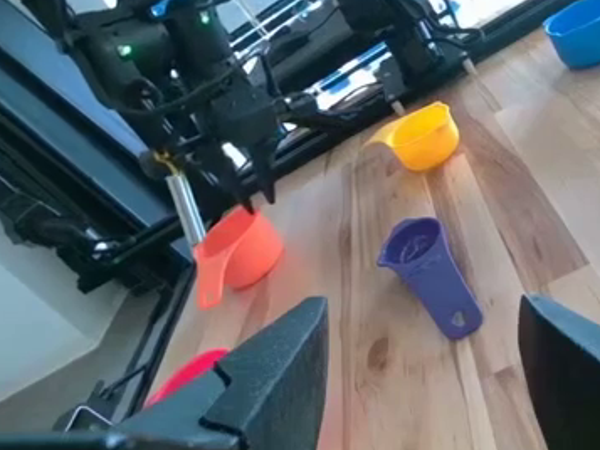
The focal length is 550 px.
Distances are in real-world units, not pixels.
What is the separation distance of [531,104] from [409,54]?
0.233 metres

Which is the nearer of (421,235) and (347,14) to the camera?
(421,235)

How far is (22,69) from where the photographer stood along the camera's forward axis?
285.0cm

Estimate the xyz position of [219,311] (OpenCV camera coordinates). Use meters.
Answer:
(-0.081, 0.091, 0.590)

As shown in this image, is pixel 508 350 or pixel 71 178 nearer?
pixel 508 350

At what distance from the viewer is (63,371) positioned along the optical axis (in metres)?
3.351

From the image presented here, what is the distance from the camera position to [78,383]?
307.9 centimetres

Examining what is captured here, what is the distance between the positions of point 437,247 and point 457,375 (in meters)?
0.105

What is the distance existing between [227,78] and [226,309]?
23.2 centimetres

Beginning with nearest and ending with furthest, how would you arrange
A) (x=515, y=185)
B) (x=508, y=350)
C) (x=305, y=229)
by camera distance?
(x=508, y=350) < (x=515, y=185) < (x=305, y=229)

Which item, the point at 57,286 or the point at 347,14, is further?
the point at 57,286

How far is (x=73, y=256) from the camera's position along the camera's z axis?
936 millimetres

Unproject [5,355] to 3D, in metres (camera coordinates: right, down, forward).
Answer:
(-1.615, 0.726, 3.284)

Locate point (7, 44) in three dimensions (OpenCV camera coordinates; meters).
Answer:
(-1.388, -0.872, 2.833)

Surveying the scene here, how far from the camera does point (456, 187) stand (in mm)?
485

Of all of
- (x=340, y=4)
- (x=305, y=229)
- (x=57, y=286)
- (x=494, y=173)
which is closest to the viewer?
(x=494, y=173)

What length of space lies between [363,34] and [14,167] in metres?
2.644

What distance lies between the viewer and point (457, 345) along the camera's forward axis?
33.6cm

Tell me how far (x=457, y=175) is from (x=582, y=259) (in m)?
0.195

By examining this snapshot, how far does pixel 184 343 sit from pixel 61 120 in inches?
105.35

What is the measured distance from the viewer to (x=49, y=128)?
2.871 m

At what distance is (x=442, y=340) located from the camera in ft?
1.139

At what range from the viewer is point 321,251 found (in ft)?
1.814
